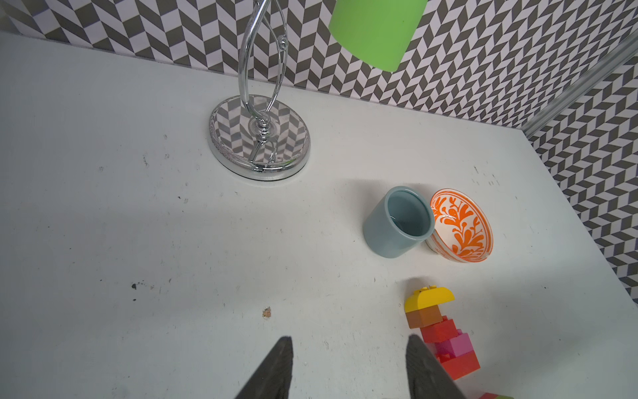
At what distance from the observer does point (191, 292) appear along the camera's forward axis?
0.24 m

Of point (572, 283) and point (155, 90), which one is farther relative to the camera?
point (572, 283)

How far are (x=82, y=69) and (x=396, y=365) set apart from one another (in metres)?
0.55

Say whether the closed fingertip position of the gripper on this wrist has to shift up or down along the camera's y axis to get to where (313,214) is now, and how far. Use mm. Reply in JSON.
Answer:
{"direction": "up", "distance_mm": 50}

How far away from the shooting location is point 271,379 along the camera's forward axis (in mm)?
67

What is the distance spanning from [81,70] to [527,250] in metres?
0.79

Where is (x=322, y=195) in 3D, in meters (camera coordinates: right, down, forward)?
(-0.024, -0.027, 0.346)

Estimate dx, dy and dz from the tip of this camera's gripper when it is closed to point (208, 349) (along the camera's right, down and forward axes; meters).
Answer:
(-0.130, 0.075, 0.125)

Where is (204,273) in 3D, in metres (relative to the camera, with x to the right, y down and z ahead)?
(-0.150, 0.061, 0.248)

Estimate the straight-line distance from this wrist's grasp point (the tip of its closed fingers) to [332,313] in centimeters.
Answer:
19.1

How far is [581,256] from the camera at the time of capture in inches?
19.94

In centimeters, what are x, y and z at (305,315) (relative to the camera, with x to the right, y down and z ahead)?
(-3.9, 11.1, 26.4)

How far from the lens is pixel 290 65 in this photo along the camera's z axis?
0.41 metres

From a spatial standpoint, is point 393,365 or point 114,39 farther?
point 114,39

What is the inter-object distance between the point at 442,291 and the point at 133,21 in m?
0.56

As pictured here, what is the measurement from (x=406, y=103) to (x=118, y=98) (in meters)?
0.54

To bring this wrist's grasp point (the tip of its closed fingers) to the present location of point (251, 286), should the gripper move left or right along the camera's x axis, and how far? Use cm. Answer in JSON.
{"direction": "left", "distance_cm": 10.1}

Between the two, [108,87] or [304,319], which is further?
[108,87]

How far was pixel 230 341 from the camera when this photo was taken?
0.23 metres

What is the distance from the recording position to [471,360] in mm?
277

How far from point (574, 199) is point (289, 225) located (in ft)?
2.74

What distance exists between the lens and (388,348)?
280 millimetres

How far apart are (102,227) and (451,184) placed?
54.0 cm

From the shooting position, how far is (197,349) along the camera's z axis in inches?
8.58

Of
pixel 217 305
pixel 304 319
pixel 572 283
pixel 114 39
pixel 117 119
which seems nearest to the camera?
pixel 217 305

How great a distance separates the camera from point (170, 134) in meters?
0.31

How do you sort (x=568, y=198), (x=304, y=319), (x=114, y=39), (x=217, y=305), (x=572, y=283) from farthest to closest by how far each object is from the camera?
(x=568, y=198) > (x=572, y=283) > (x=114, y=39) > (x=304, y=319) > (x=217, y=305)
